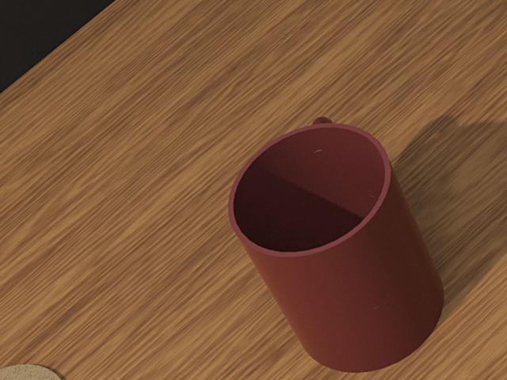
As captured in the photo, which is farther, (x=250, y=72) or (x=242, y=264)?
(x=250, y=72)

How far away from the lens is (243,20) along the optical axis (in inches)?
39.35

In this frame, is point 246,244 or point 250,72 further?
point 250,72

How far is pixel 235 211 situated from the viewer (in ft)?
2.378

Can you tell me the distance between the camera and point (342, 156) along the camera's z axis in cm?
75.3

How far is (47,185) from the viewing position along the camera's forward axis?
960 millimetres

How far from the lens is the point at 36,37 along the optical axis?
1045 millimetres

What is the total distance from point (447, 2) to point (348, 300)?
0.302 meters

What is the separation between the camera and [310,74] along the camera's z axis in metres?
0.936

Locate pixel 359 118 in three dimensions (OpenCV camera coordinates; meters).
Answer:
(0.070, -0.047, 0.892)

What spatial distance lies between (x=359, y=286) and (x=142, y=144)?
29.2cm

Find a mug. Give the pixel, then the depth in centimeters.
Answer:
[350, 278], 70.0 centimeters

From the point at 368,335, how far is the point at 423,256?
53 mm

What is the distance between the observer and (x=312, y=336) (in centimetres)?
74.8

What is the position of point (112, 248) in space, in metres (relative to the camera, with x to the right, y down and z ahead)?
(-0.093, 0.039, 0.896)

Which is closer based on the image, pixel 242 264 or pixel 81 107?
pixel 242 264

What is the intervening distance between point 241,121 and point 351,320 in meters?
0.245

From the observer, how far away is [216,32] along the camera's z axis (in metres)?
1.002
